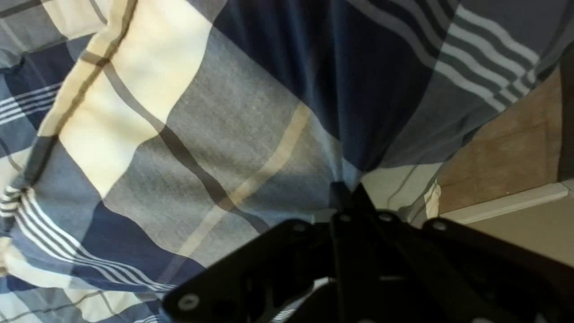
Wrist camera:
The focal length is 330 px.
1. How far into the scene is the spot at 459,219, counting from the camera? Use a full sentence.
The distance between the camera and the spot at 459,219 comes out to 5.0 ft.
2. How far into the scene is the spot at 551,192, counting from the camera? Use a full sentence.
The distance between the camera and the spot at 551,192 comes out to 4.8 ft.
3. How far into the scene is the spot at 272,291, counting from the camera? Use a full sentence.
The distance between the camera and the spot at 272,291 comes out to 0.4 ft.
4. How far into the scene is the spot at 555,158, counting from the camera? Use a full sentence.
The distance between the camera and the spot at 555,158 comes out to 4.7 ft.
